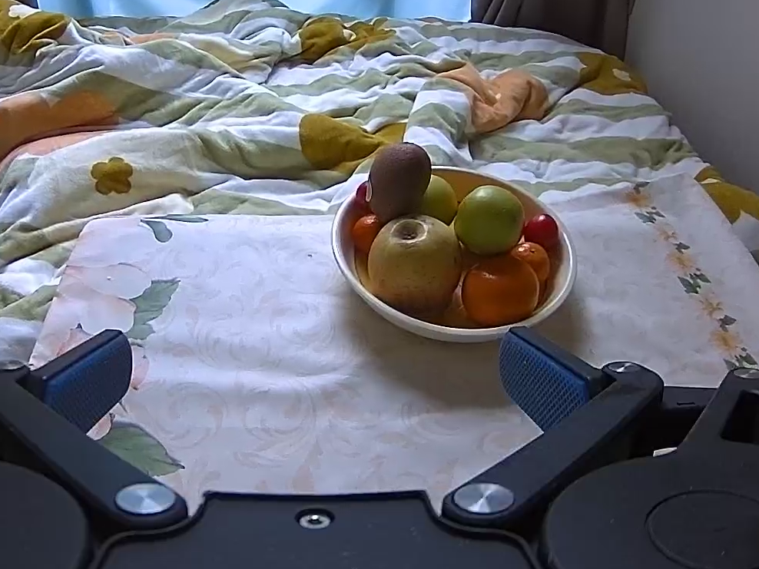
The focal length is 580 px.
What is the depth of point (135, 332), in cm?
40.1
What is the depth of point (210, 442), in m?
0.334
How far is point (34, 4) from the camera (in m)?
1.386
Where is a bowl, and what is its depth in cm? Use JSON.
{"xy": [350, 262], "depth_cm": 43.1}
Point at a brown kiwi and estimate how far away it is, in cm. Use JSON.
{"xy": [401, 168], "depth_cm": 41.9}
